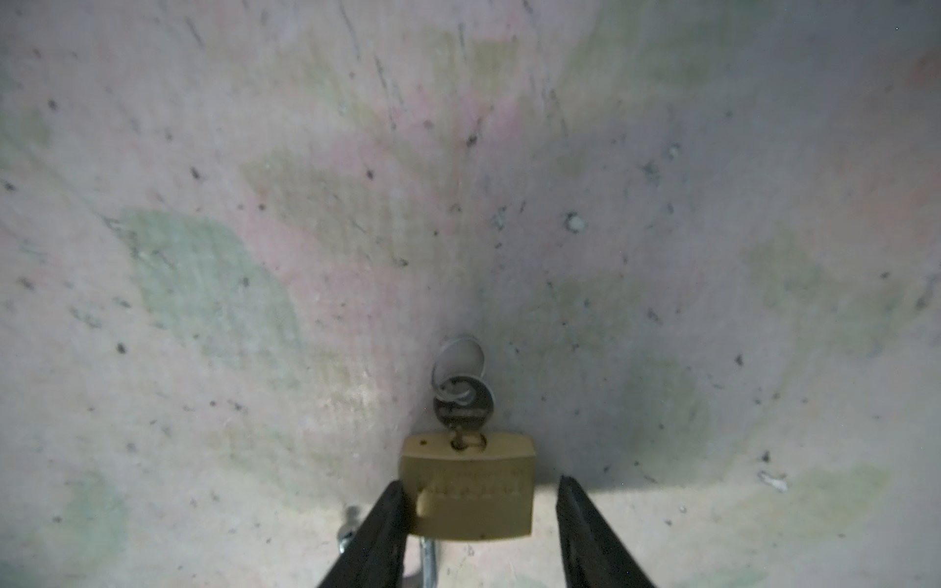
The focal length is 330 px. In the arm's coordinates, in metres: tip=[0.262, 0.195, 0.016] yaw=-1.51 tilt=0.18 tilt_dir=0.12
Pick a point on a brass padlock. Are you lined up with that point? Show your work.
Brass padlock: at (468, 489)
Where the gripper would land: (475, 497)
Error right in the image ≈ -0.001 m
Error up in the image ≈ 0.009 m
Image right, in the arm's axes = (cos(yaw), sin(yaw)) = (cos(-1.51), sin(-1.51)) = (0.061, -0.998)
Image up, in the arm's axes = (-sin(yaw), cos(yaw)) = (0.998, 0.061)
Move = error right * image right + error up * image up = -0.001 * (0.061, -0.998) + 0.009 * (0.998, 0.061) = (0.009, 0.002) m
Target = tip + move = (0.262, 0.195) + (0.009, 0.002) = (0.271, 0.197) m
Distance to move = sqrt(0.009^2 + 0.002^2) = 0.009 m
Lined up (within 0.02 m)? 0.009 < 0.02, so yes
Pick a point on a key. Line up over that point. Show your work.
Key: at (463, 402)
Where the gripper would land: (475, 497)
Error right in the image ≈ -0.003 m
Error up in the image ≈ 0.027 m
Image right, in the arm's axes = (cos(yaw), sin(yaw)) = (cos(-1.51), sin(-1.51)) = (0.061, -0.998)
Image up, in the arm's axes = (-sin(yaw), cos(yaw)) = (0.998, 0.061)
Move = error right * image right + error up * image up = -0.003 * (0.061, -0.998) + 0.027 * (0.998, 0.061) = (0.027, 0.005) m
Target = tip + move = (0.262, 0.195) + (0.027, 0.005) = (0.289, 0.200) m
Distance to move = sqrt(0.027^2 + 0.005^2) = 0.027 m
Lined up before moving (within 0.02 m)? 0.027 >= 0.02, so no
